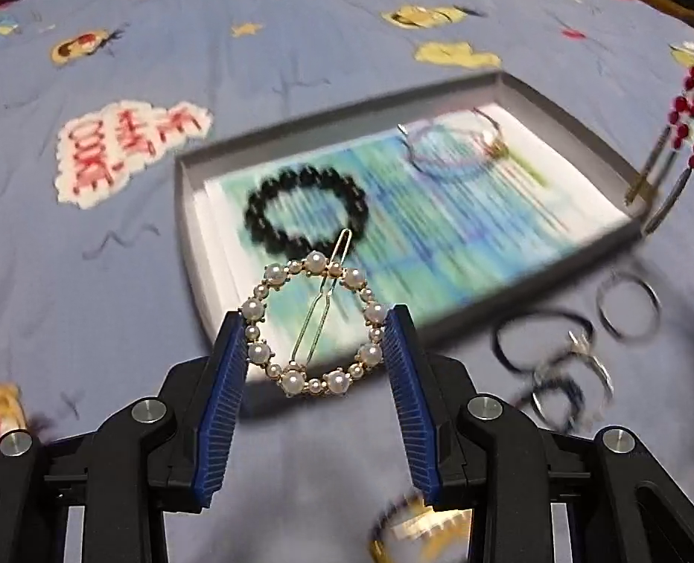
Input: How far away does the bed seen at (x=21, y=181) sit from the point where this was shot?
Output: Roughly 320 mm from the viewpoint.
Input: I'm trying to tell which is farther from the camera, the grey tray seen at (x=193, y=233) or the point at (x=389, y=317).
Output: The grey tray seen at (x=193, y=233), by depth.
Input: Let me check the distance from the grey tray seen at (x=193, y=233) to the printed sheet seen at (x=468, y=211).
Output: About 184 mm, straight-line.
